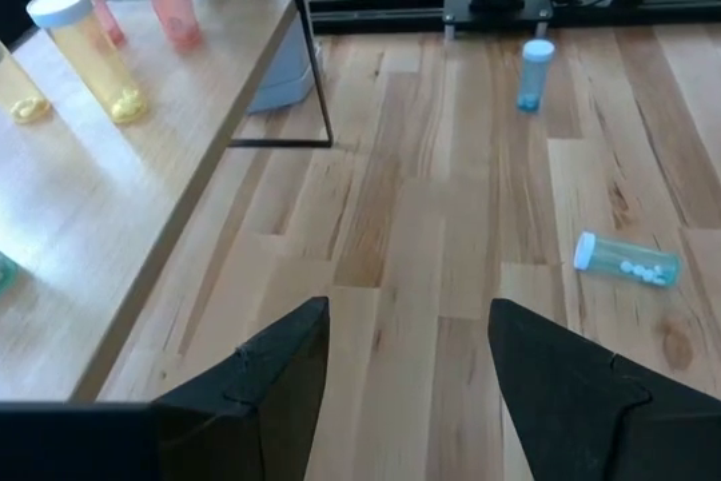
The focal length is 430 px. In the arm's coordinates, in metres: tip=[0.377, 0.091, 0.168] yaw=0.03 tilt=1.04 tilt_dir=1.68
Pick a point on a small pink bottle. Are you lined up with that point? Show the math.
Small pink bottle: pixel (186, 40)
Where the gripper would land if it went straight down: (436, 474)
Error right in the image ≈ -0.142 m
Error up in the image ≈ 0.229 m
Image right, in the arm's axes = (cos(yaw), sin(yaw)) = (cos(0.03), sin(0.03)) = (1.000, 0.030)
Image up, in the arm's axes = (-sin(yaw), cos(yaw)) = (-0.030, 1.000)
Move = error right × image right + error up × image up = -0.142 × (1.000, 0.030) + 0.229 × (-0.030, 1.000) = (-0.149, 0.225) m
New position = tip + move = (0.377, 0.091) + (-0.149, 0.225) = (0.228, 0.316) m
Distance to move = √((-0.149)² + 0.225²) = 0.270 m
Lined up (within 0.02 m)? 0.270 ≥ 0.02, so no
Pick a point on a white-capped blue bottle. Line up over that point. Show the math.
White-capped blue bottle: pixel (540, 48)
Where the gripper would land if it went straight down: (436, 474)
Error right in the image ≈ 0.122 m
Error up in the image ≈ 0.329 m
Image right, in the arm's axes = (cos(yaw), sin(yaw)) = (cos(0.03), sin(0.03)) = (1.000, 0.030)
Image up, in the arm's axes = (-sin(yaw), cos(yaw)) = (-0.030, 1.000)
Move = error right × image right + error up × image up = 0.122 × (1.000, 0.030) + 0.329 × (-0.030, 1.000) = (0.112, 0.333) m
New position = tip + move = (0.377, 0.091) + (0.112, 0.333) = (0.489, 0.424) m
Distance to move = √(0.112² + 0.333²) = 0.351 m
Already lined up (within 0.02 m)? 0.351 ≥ 0.02, so no
